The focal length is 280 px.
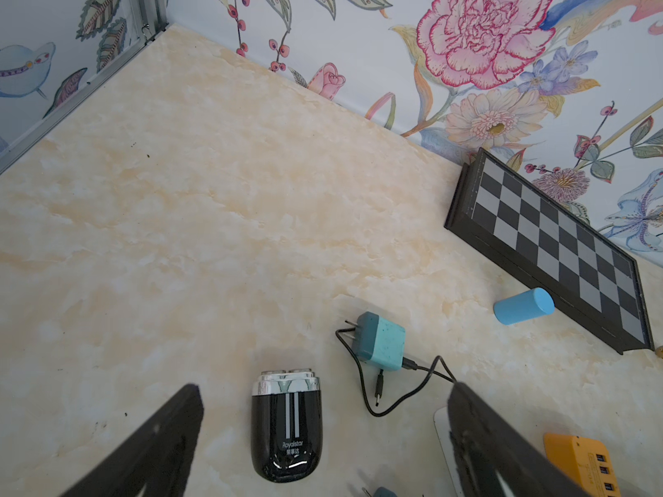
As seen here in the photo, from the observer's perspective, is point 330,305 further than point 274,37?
No

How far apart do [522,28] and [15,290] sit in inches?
22.79

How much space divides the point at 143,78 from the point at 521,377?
1.891 ft

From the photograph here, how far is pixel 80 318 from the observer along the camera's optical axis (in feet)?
0.723

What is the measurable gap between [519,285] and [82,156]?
555 mm

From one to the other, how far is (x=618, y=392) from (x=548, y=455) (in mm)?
176

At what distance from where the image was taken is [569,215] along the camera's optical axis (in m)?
0.464

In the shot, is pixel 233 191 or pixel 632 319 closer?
pixel 233 191

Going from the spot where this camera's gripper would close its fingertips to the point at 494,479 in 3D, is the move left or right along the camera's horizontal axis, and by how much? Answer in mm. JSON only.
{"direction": "right", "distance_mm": 46}

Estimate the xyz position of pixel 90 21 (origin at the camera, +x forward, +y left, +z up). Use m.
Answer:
(0.332, 0.297, 0.262)

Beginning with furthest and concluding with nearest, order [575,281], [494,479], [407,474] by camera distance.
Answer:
[575,281], [407,474], [494,479]

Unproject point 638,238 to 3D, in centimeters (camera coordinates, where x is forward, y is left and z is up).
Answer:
(57.4, -62.0, 1.9)

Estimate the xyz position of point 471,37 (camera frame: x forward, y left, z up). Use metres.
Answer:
(0.363, -0.184, 0.259)

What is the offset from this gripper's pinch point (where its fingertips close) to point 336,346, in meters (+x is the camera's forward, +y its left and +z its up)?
(0.185, -0.007, -0.043)

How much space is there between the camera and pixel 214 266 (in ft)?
0.896

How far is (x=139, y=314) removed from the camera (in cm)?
23.5

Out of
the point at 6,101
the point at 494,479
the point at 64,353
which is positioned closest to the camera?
the point at 494,479

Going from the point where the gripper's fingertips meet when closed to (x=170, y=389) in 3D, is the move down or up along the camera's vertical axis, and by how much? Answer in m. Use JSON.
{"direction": "down", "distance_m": 0.056}

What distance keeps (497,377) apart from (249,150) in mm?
392

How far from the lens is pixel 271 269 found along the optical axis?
29.1cm

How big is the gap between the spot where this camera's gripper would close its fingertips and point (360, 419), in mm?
193

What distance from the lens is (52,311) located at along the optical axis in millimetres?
216

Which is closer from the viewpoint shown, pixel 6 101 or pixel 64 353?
pixel 64 353

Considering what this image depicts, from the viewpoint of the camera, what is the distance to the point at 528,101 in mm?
410

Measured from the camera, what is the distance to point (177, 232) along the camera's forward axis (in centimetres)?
27.4

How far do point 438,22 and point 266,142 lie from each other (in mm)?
265

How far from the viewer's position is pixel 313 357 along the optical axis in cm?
26.9
